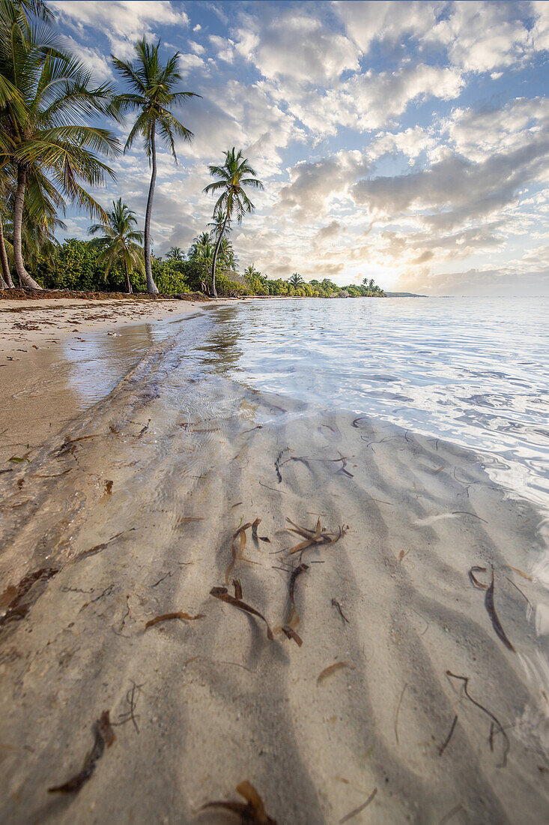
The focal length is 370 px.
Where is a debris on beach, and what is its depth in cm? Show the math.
Position in the image: (490, 715)
Endpoints: (449, 670), (506, 764)
Size in pixels = √((506 − 449)² + (764 − 670)²) = 110 px
Physical size ≈ 11.2 cm
Depth = focal length × physical size / size in pixels = 370 × 11.2 / 110 = 37.7 cm
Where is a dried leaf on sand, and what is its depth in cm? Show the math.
Position in the image: (91, 757)
Endpoints: (67, 793), (108, 711)
Size in pixels = √((108 − 67)² + (793 − 711)²) = 92 px
Physical size ≈ 8.9 cm
Depth = focal length × physical size / size in pixels = 370 × 8.9 / 92 = 35.8 cm
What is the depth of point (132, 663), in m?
0.394
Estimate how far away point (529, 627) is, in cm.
42.1
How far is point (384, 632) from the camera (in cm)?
42.0
